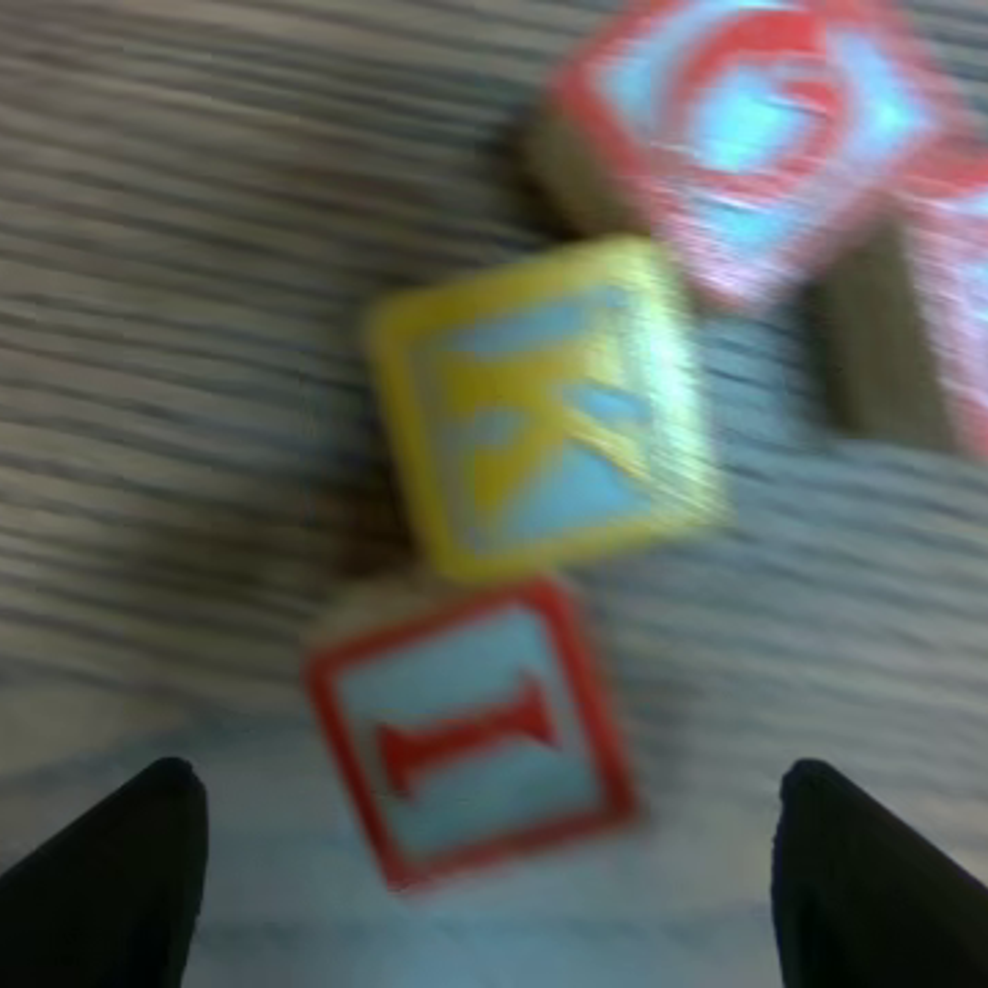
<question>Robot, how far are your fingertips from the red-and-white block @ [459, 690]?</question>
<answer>Approximately 1.3 cm</answer>
